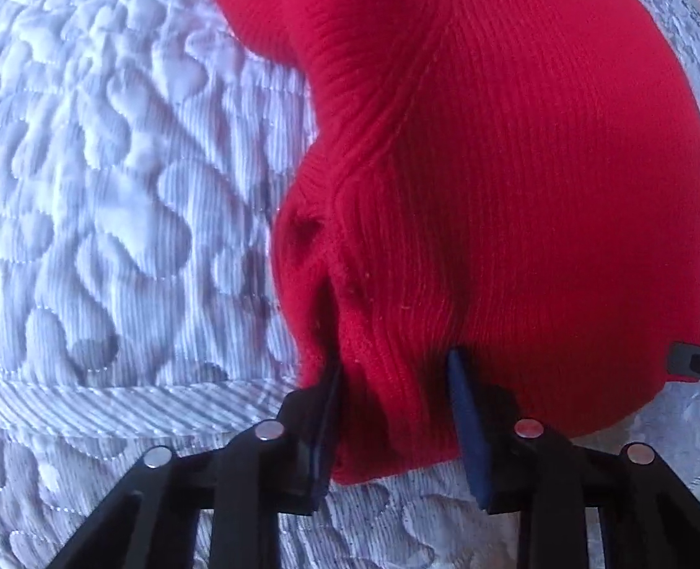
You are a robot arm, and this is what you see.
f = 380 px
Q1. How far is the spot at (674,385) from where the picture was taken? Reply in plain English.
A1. The range from the camera to the spot at (674,385) is 16.5 centimeters.

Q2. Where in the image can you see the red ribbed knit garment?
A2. (521,149)

